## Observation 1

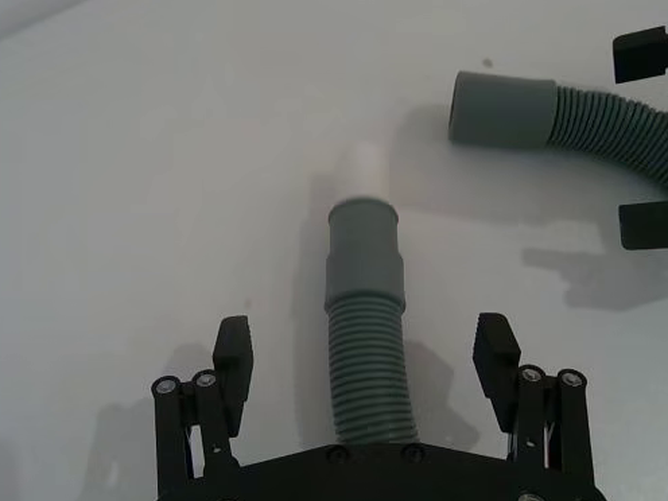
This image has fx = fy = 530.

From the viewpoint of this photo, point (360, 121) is 23.6cm away.
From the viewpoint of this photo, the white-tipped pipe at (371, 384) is 15.8cm away.
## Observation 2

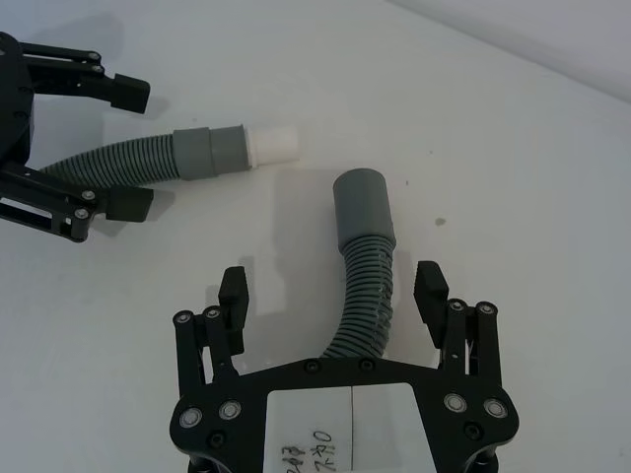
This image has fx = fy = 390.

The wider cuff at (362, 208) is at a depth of 16.0cm.
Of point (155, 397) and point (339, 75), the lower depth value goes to point (155, 397).
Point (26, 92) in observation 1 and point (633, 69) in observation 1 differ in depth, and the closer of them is point (633, 69) in observation 1.
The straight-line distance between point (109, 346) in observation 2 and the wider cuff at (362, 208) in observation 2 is 12.1cm.
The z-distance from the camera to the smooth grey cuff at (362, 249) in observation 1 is 17.6cm.
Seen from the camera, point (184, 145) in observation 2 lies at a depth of 18.3cm.
